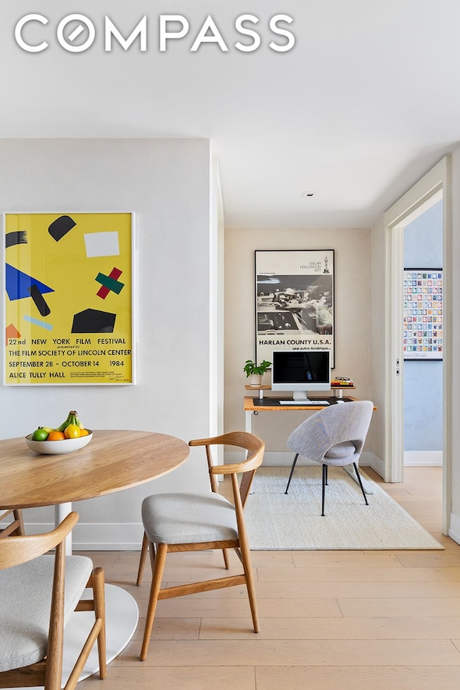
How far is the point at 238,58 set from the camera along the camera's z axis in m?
2.03

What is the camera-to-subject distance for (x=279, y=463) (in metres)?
4.70

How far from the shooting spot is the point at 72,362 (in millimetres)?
2757

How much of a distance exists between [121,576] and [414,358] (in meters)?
3.56

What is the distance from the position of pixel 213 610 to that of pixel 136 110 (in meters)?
2.48

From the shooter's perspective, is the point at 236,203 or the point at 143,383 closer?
the point at 143,383

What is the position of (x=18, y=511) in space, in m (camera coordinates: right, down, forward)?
(-1.06, 0.84, 2.34)

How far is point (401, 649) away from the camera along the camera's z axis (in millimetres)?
1833

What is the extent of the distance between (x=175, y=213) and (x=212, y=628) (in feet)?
7.12

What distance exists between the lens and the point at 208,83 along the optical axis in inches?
87.2

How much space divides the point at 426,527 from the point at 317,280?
254cm

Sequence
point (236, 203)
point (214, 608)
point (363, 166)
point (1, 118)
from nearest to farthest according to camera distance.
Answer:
point (214, 608) → point (1, 118) → point (363, 166) → point (236, 203)

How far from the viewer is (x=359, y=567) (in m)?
2.54

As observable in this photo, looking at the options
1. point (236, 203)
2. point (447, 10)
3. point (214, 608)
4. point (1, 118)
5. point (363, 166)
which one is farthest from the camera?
point (236, 203)

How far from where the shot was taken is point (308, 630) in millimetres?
1962

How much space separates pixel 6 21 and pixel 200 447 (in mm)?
2190

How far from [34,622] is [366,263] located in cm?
432

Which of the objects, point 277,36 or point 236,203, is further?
point 236,203

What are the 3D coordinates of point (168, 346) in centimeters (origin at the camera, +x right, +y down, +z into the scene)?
(-37, 1, 280)

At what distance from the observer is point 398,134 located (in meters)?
2.75

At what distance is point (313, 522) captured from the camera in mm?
3160

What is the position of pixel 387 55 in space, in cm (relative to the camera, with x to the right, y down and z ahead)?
(66, -122, 202)

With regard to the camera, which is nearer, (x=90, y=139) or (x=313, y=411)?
(x=90, y=139)
